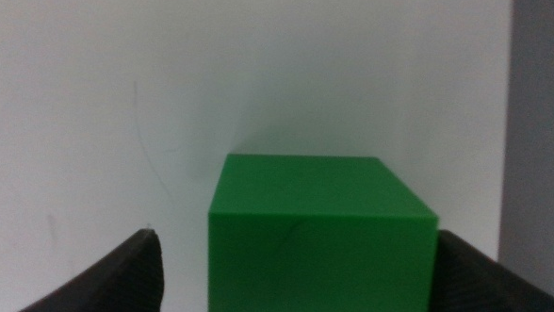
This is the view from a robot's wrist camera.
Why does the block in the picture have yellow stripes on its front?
It has no yellow stripes; the block is plain.
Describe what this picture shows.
A close, slightly blurry view shows a green block on a pale surface, with dark shapes at the lower left and right and a grey strip along the right side.
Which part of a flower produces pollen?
The anther
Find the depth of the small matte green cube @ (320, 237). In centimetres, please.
9.4
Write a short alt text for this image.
Green block on a pale surface
